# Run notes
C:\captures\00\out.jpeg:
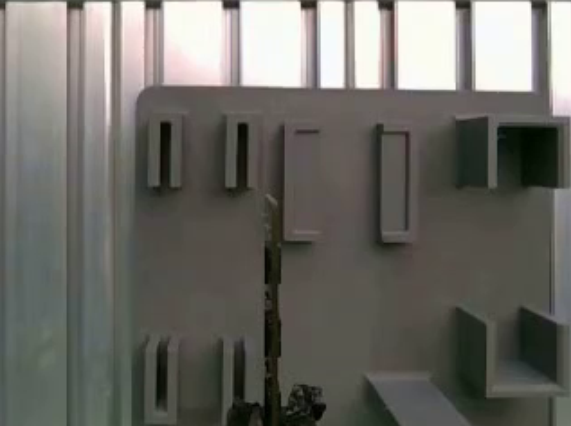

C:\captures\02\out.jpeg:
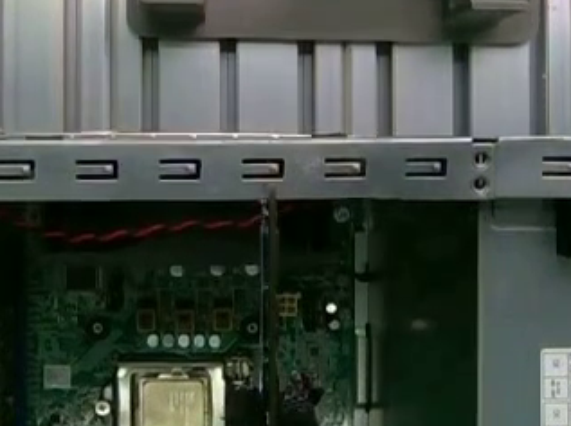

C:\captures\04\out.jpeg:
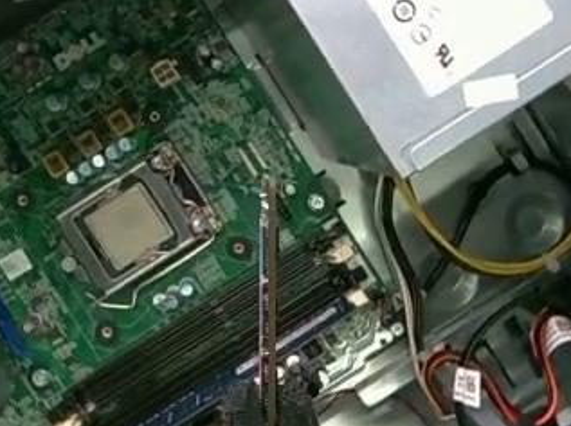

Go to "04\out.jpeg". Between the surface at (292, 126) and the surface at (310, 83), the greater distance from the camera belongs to the surface at (292, 126).
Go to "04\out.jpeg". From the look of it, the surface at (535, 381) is 374 mm from the camera.
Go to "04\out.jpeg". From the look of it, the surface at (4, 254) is 336 mm from the camera.
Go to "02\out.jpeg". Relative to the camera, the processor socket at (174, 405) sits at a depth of 349 mm.
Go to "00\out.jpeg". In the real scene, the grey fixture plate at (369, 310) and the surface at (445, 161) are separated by 82 mm, point to point.
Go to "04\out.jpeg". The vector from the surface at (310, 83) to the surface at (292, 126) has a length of 86 mm.
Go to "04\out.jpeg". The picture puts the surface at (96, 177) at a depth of 335 mm.
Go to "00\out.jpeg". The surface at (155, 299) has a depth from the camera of 352 mm.
